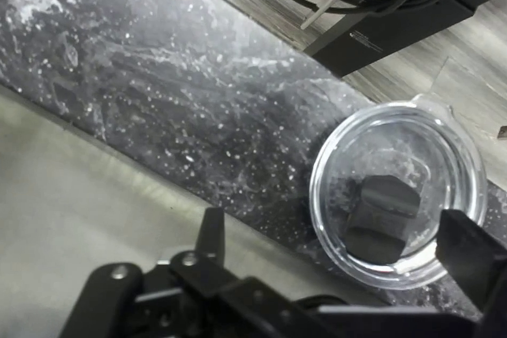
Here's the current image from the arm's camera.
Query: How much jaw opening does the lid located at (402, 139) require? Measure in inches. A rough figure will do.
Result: 3 inches.
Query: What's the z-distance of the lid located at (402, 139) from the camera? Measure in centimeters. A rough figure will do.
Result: 20 centimeters.
